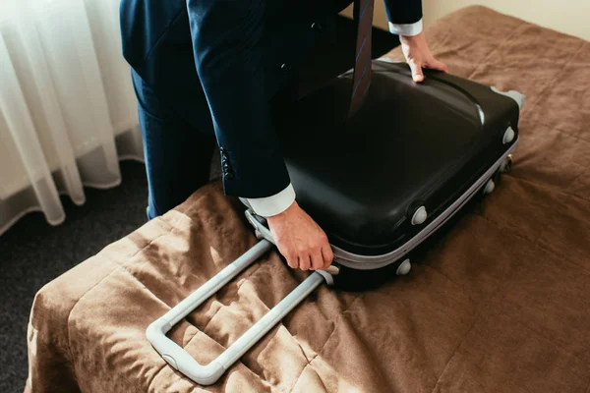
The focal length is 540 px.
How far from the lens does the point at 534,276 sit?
100cm

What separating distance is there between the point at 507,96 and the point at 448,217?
0.31 meters

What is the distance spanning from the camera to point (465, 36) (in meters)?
1.69

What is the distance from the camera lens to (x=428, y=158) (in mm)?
983

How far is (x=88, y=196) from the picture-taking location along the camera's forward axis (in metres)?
1.92

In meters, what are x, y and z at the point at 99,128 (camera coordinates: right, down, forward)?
(-0.65, -0.23, 1.79)

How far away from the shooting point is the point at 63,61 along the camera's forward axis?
5.34 ft

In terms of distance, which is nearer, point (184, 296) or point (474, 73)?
point (184, 296)

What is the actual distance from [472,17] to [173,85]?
1197mm

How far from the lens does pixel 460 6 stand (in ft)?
8.06

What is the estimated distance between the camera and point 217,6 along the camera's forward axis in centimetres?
72

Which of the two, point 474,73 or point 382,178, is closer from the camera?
point 382,178

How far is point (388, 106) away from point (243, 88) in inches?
16.1

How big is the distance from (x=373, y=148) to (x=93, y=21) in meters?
1.15

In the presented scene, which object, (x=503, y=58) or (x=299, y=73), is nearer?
(x=299, y=73)

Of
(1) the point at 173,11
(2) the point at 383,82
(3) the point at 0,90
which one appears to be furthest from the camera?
(3) the point at 0,90

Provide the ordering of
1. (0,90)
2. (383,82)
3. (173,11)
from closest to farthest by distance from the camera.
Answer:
(173,11), (383,82), (0,90)

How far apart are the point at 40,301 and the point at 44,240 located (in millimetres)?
886

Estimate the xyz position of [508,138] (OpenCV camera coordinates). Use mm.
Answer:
(440, -120, 1109)

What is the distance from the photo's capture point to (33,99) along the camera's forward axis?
1.62m

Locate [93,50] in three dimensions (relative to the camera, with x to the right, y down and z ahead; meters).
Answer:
(-0.62, -0.45, 1.67)

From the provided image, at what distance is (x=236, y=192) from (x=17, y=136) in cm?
101

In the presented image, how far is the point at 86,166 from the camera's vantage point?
74.6 inches
